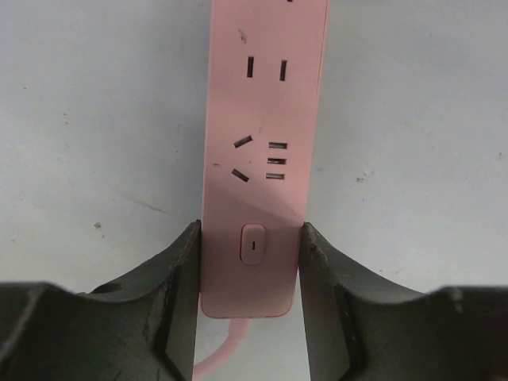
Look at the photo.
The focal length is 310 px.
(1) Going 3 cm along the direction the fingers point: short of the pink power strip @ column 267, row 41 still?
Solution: yes
